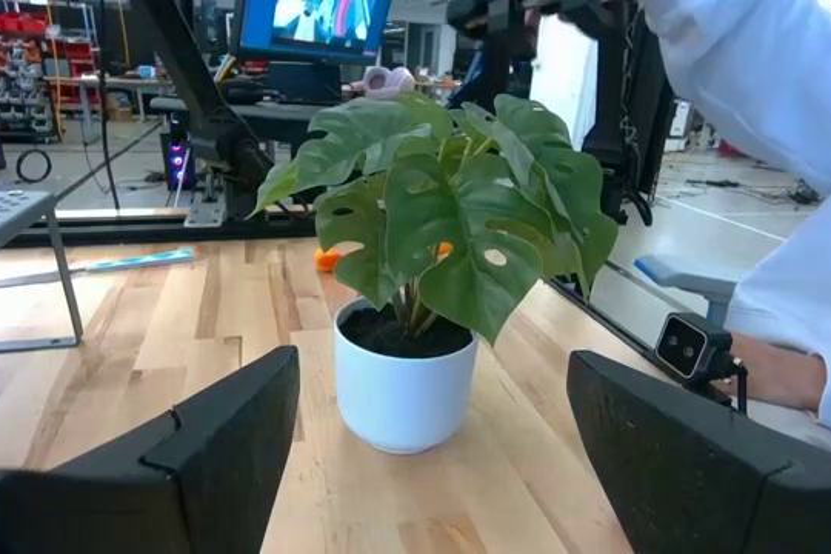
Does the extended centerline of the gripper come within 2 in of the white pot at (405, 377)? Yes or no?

no

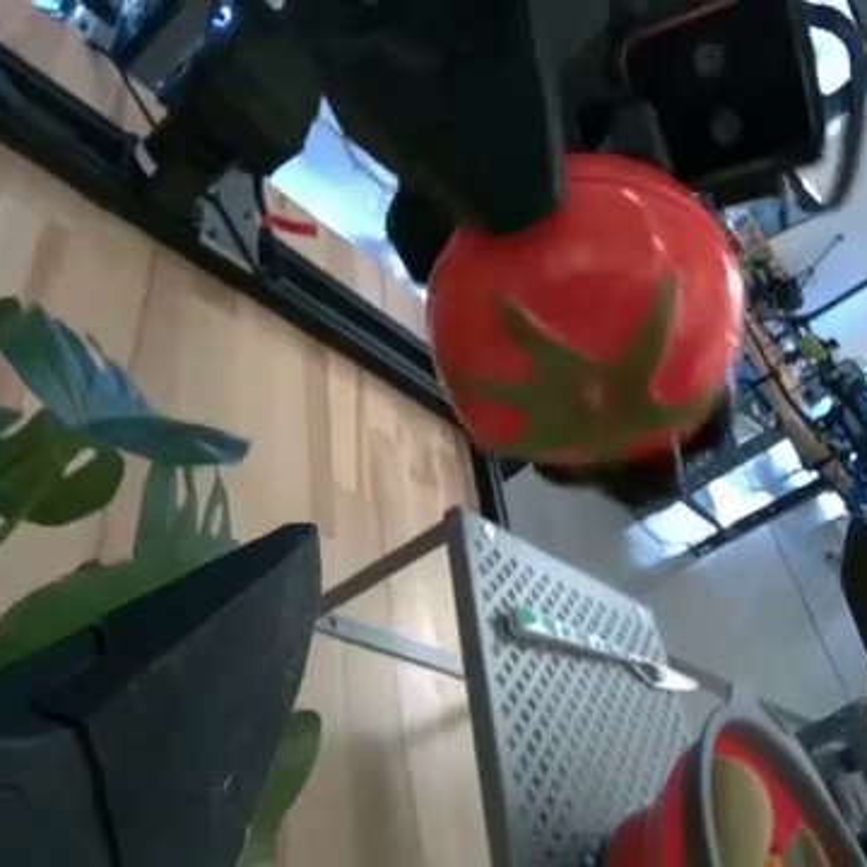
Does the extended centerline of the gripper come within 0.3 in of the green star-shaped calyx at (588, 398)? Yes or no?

no

